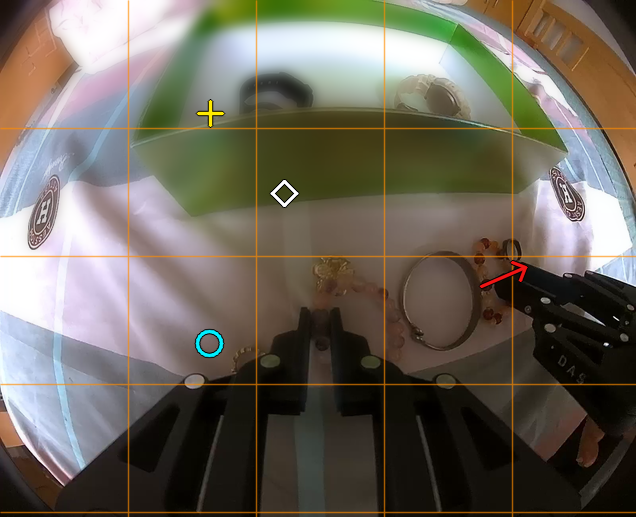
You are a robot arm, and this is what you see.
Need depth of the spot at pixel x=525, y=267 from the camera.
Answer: 0.124 meters
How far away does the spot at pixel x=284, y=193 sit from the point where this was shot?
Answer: 0.133 meters
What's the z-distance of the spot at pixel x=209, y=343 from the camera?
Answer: 0.117 meters
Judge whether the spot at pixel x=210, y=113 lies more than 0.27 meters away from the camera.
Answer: no
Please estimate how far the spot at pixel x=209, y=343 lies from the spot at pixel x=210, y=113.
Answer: 0.173 meters
